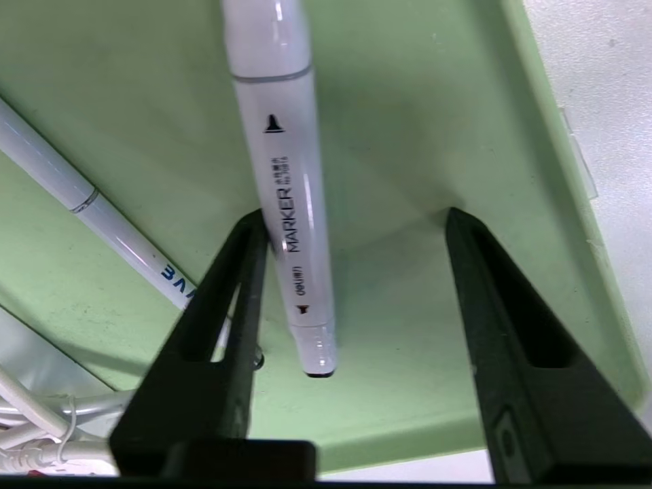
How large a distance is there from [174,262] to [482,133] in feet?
0.32

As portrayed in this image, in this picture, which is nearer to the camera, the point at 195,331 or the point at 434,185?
the point at 195,331

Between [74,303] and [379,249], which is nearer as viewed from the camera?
[379,249]

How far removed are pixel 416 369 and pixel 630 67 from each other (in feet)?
0.40

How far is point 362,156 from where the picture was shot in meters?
0.11

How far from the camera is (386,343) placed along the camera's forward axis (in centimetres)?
16.4

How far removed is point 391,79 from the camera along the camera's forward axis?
0.09 metres

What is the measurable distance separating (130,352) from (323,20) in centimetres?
15.5

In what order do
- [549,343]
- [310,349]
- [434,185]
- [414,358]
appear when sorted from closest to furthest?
1. [549,343]
2. [434,185]
3. [310,349]
4. [414,358]

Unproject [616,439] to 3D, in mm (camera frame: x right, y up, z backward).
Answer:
(44, -30, -67)

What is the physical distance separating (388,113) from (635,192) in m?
0.07

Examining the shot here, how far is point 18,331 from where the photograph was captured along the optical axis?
0.17 metres

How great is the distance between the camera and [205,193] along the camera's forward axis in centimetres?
12.0

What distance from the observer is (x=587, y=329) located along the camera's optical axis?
5.86 inches

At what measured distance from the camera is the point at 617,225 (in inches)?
4.69

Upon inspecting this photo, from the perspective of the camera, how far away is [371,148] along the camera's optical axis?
0.11 meters

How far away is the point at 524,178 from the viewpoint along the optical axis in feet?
0.36

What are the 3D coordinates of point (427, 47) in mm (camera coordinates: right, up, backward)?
(20, 40, -89)

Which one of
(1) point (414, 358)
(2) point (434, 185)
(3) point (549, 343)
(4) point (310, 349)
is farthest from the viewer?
(1) point (414, 358)

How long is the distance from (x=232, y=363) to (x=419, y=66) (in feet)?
0.23

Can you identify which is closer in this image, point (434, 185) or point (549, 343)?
point (549, 343)

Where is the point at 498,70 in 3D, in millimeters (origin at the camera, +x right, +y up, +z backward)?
(35, 36, -91)

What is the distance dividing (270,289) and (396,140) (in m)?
0.07
